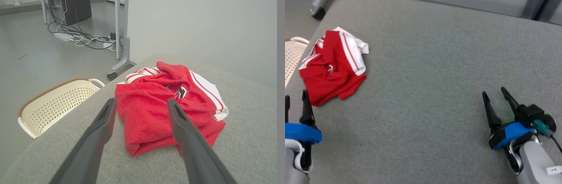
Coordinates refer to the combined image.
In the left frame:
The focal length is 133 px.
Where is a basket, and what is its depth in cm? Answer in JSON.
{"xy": [54, 105], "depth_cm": 59.2}
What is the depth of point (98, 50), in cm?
117.4
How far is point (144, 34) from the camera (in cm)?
77.6
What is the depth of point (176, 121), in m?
0.080
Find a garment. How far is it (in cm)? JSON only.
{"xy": [148, 113], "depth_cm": 16.1}
